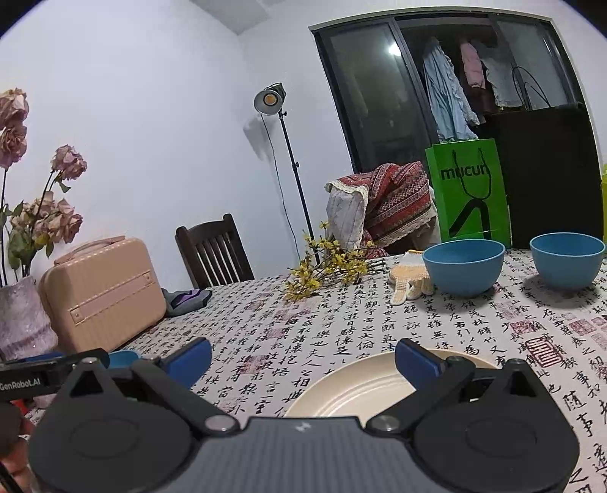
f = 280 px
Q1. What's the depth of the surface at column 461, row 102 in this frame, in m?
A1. 2.008

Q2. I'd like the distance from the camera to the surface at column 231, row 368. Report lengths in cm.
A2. 40.4

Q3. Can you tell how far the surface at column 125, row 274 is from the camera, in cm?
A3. 60.3

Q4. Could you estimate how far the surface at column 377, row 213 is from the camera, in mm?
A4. 1181

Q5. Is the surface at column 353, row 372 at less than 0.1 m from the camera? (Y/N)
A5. N

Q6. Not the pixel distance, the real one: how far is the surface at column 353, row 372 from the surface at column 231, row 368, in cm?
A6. 22.0

